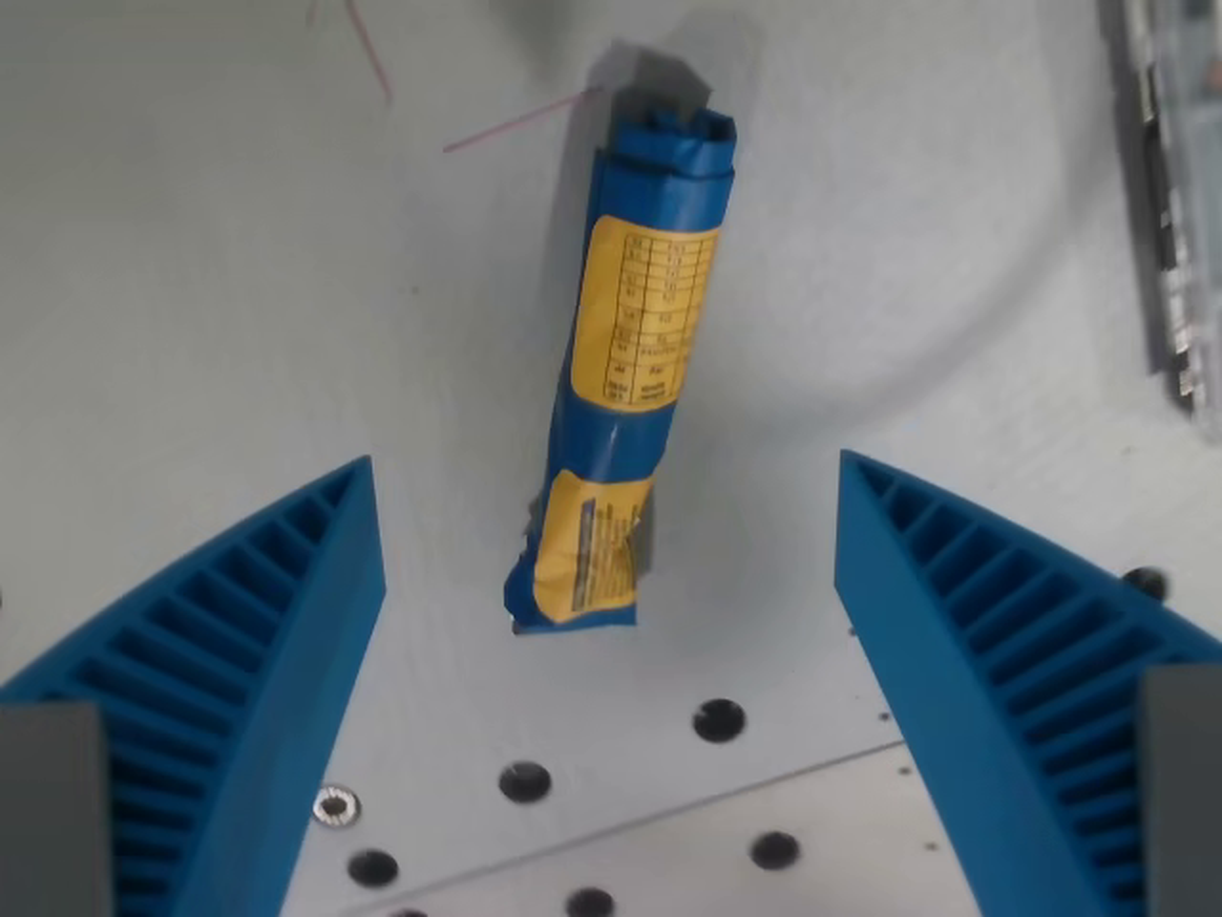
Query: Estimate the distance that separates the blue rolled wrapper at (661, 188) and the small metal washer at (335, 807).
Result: ~25 centimeters
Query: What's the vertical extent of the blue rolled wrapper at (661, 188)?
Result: It's 4 centimeters tall.
